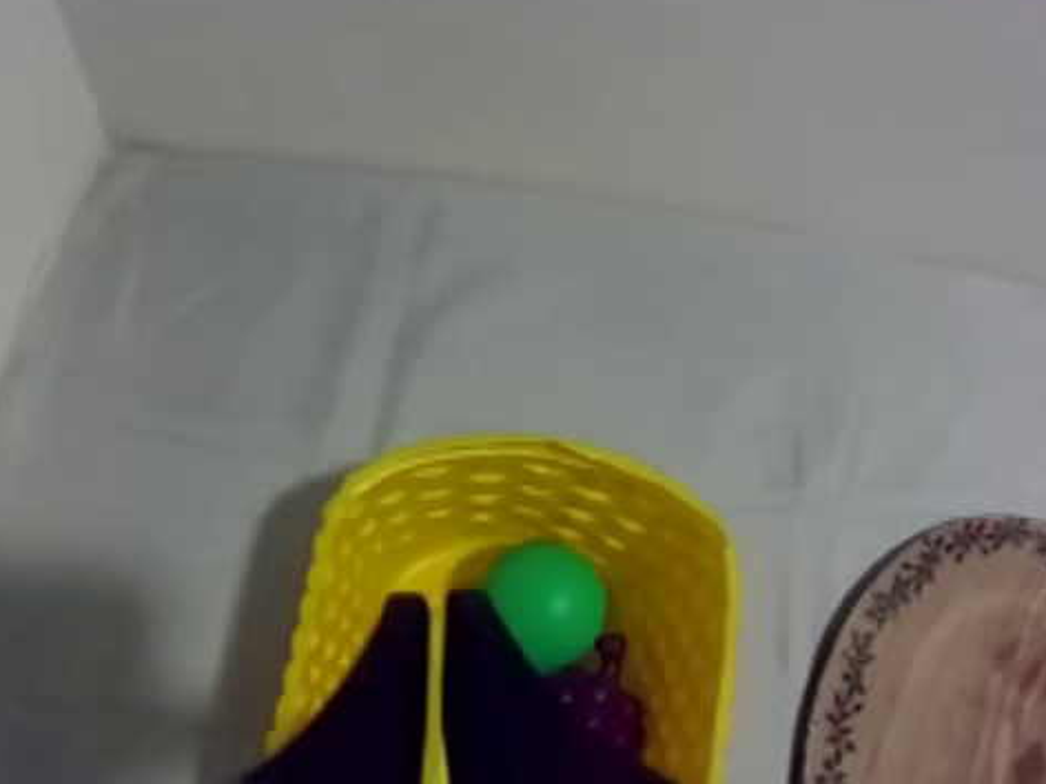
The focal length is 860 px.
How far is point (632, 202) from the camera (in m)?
0.604
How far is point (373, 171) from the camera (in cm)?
62.1
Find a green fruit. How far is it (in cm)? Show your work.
Location: (544, 585)
Edge pixels: (517, 547), (585, 651)
Span in the image = sqrt((585 - 517)**2 + (651 - 547)**2) = 124 px
True span ~ 6.4 cm
Depth = focal length * true span / span in the image = 860 * 6.4 / 124 = 44.4 cm
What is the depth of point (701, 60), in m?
0.491
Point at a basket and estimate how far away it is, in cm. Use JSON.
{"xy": [459, 497], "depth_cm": 43.3}
